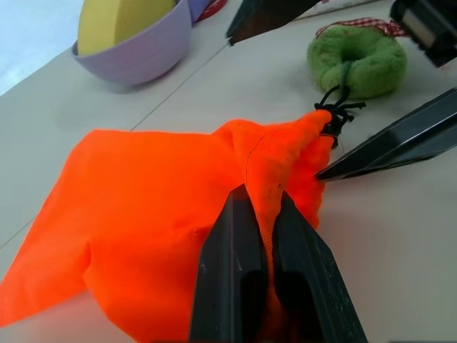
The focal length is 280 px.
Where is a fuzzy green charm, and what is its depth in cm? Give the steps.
Location: (364, 60)
Edge pixels: (308, 59), (405, 66)
Apparent size = sqrt((405 - 308)^2 + (66 - 59)^2) = 97 px
Actual size: about 6.7 cm
Distance = focal length * actual size / apparent size = 280 * 6.7 / 97 = 19.3 cm
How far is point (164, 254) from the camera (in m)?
0.096
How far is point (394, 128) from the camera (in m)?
0.104
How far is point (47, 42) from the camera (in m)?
0.576
